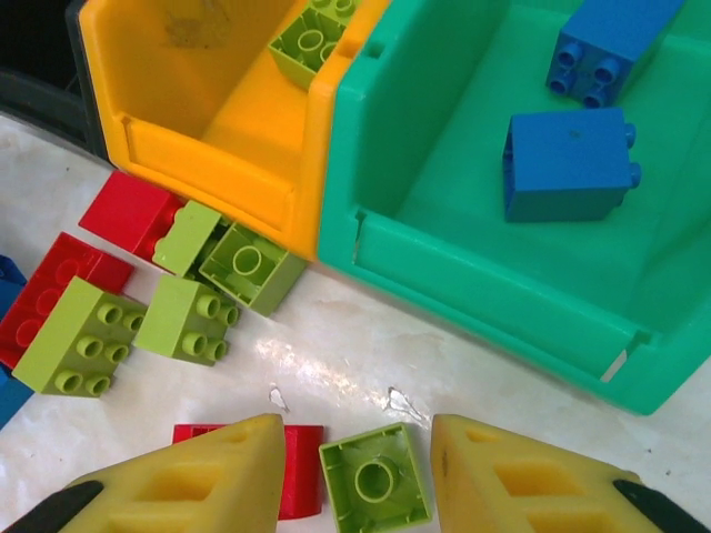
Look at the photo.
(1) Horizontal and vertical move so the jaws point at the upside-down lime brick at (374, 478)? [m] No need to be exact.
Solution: 0.01 meters right, 0.06 meters down.
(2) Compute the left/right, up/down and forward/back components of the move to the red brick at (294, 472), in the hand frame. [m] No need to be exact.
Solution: 0.02 meters left, 0.06 meters down, 0.04 meters forward.
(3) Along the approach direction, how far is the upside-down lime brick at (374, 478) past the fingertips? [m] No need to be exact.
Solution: 0.04 meters.
